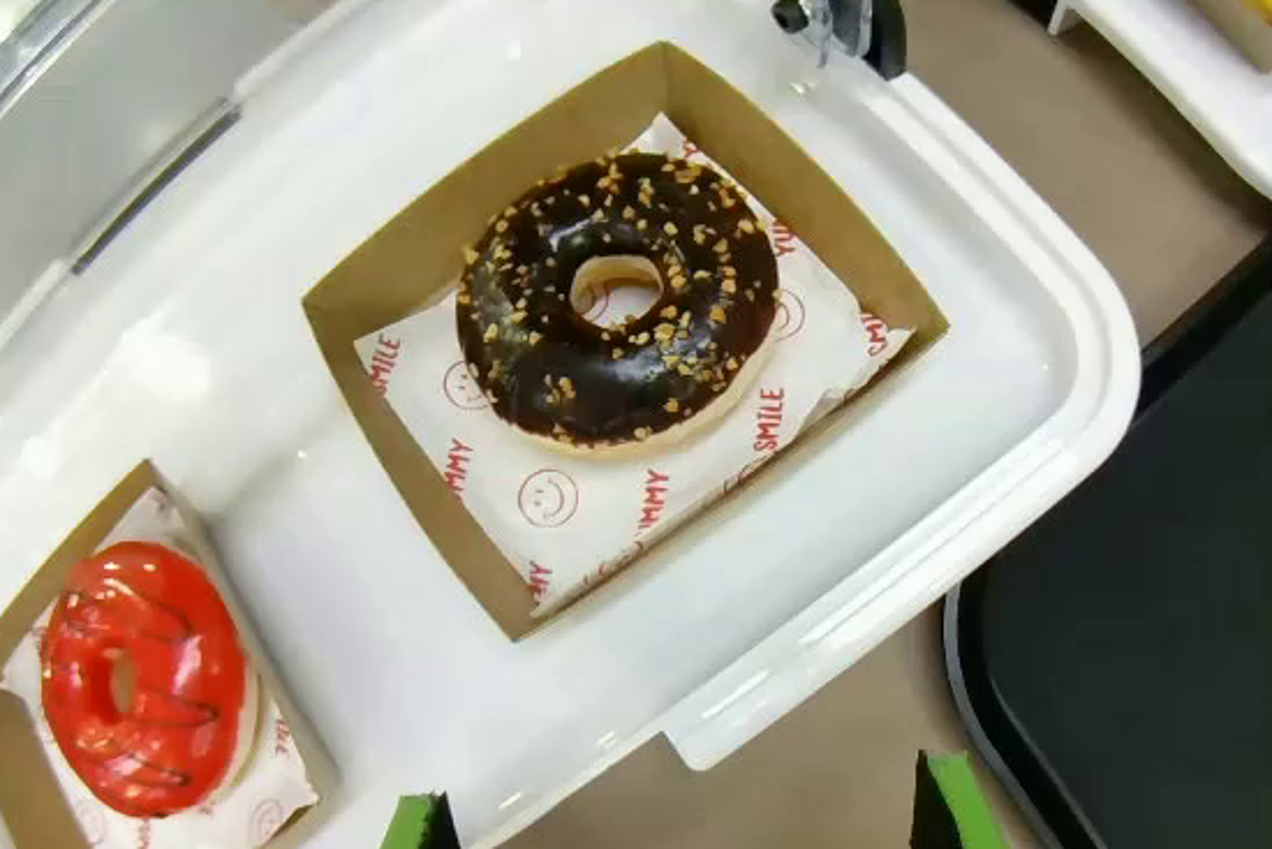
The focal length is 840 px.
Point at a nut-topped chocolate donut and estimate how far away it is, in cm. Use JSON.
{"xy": [639, 216], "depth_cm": 22.2}
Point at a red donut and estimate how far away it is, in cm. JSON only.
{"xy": [139, 648], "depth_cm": 23.2}
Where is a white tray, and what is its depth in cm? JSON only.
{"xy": [172, 355], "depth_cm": 28.8}
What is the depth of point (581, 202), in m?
0.225
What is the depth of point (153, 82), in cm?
24.8
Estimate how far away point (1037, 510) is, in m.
0.207
